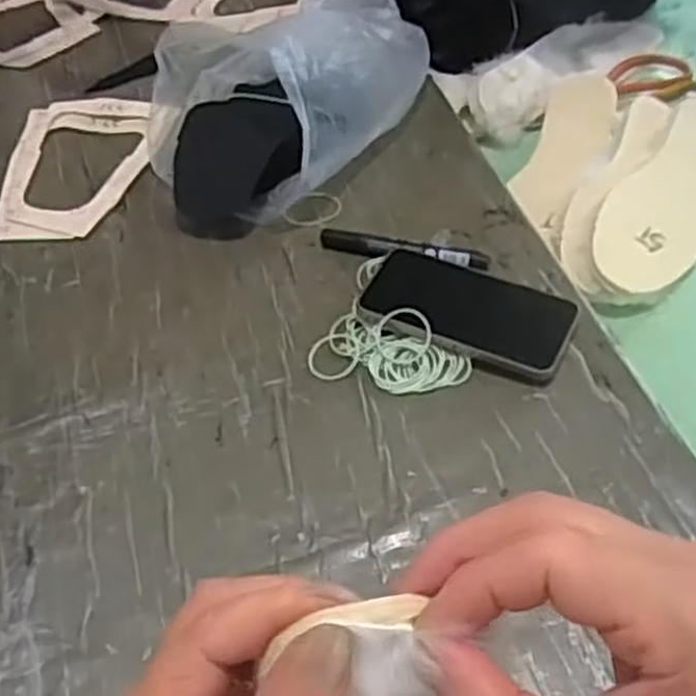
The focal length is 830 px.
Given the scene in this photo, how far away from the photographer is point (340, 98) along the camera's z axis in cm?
72.1

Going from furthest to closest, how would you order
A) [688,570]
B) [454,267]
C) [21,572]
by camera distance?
[454,267]
[21,572]
[688,570]

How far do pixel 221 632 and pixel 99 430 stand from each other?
0.424 metres

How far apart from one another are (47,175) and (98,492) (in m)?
0.384

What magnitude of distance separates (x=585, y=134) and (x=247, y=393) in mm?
424

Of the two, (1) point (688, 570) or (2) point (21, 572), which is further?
(2) point (21, 572)

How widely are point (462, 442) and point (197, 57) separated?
469 mm

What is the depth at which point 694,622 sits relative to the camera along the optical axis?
0.626 ft

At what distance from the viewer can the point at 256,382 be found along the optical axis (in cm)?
63.1

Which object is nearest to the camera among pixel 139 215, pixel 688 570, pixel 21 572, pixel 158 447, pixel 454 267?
pixel 688 570

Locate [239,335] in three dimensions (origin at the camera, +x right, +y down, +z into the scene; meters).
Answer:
(-0.087, -0.010, 0.664)

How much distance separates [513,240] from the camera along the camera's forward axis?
27.47 inches

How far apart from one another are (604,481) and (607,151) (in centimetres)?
36.6

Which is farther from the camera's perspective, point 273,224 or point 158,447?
point 273,224

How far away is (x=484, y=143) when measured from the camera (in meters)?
0.848

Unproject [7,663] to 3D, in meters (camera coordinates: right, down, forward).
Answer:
(-0.212, 0.196, 0.507)

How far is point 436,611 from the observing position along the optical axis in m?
0.216

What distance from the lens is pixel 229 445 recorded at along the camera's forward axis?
59.8cm

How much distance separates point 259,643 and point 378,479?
35.2 centimetres

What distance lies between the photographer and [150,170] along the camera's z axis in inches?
31.51

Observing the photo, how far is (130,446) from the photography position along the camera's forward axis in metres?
0.604

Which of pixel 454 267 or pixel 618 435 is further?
pixel 454 267

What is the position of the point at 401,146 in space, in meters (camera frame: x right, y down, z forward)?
(0.050, -0.192, 0.799)
